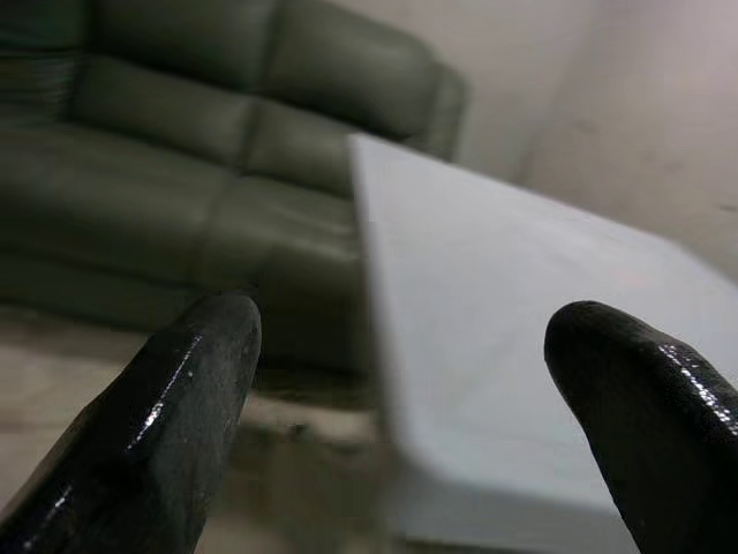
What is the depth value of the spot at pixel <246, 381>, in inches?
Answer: Around 3.6 in.
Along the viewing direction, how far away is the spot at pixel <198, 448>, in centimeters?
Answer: I'd say 7.0 cm.
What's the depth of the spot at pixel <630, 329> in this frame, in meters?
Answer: 0.082 m or so.
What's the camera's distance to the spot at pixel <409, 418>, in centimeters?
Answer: That's 22.5 cm.
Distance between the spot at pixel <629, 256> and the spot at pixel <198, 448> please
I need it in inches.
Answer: Estimated: 31.1 in.
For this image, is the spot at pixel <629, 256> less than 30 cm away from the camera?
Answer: no
